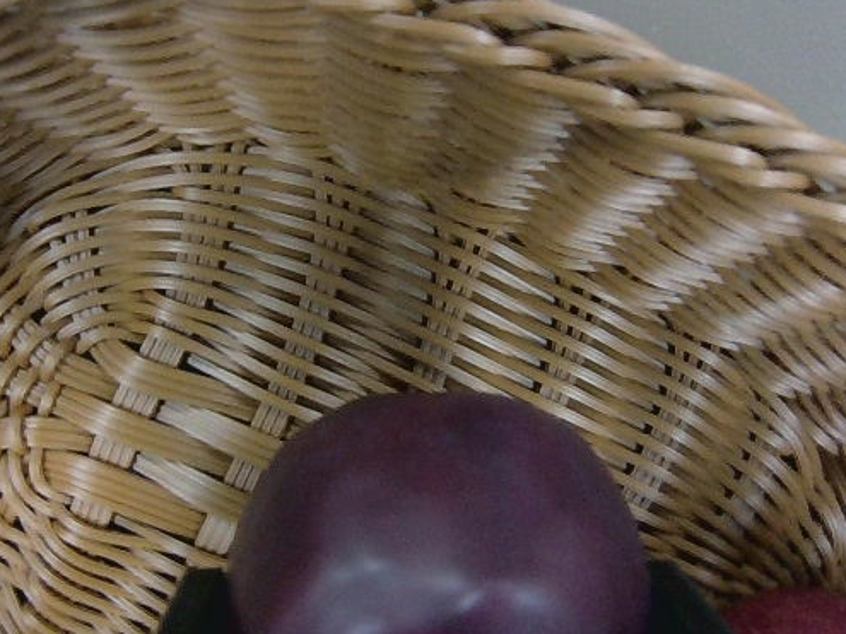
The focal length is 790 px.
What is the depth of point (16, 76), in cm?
16.5
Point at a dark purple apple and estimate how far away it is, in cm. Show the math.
Pixel: (438, 556)
Edges: (231, 555), (643, 555)
Size in pixels = 643 - 231 = 412 px
True size ≈ 7.4 cm
Distance from the camera = focal length · true size / size in pixels = 790 · 7.4 / 412 = 14.2 cm
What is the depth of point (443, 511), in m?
0.14
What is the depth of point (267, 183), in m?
0.20
